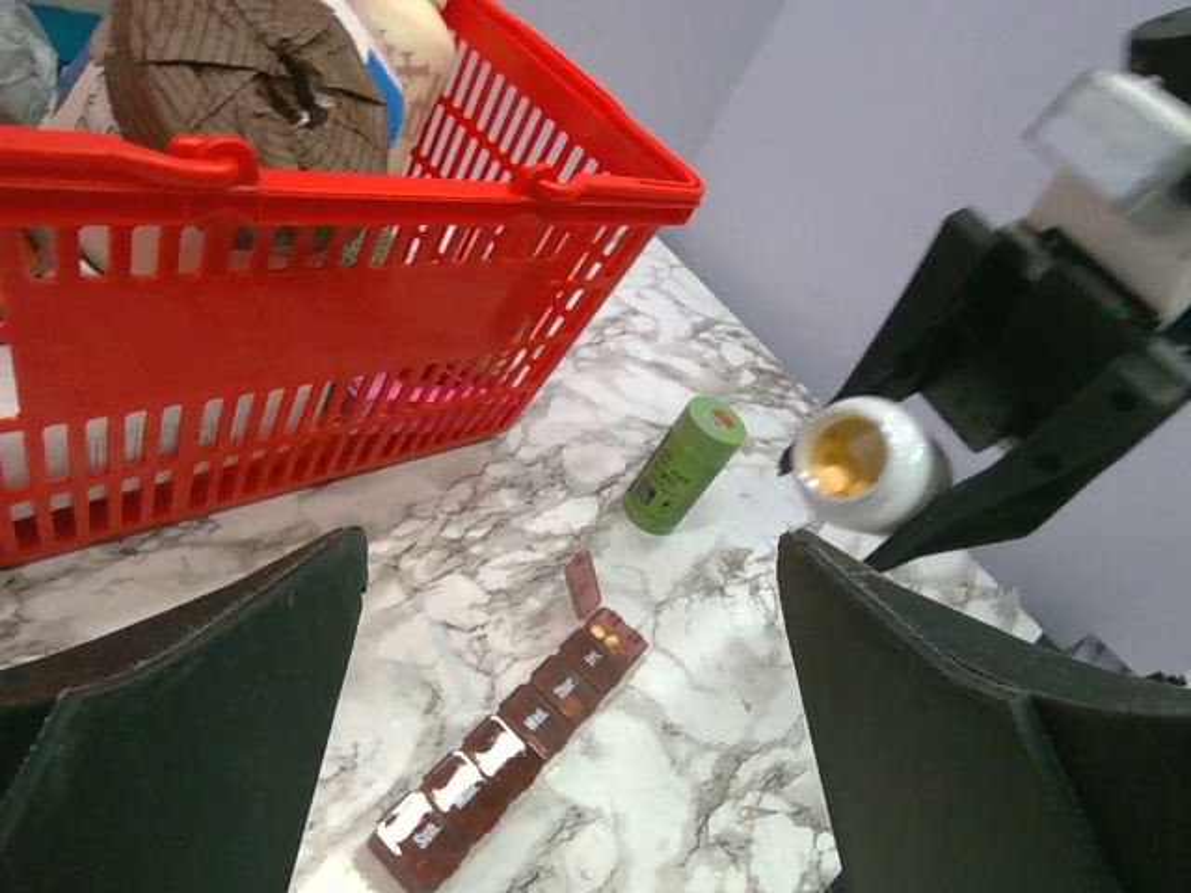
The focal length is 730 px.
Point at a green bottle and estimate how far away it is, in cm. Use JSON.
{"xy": [700, 441], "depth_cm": 51.6}
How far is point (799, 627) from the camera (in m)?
0.13
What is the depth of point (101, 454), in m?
0.32
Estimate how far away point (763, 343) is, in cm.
96.4
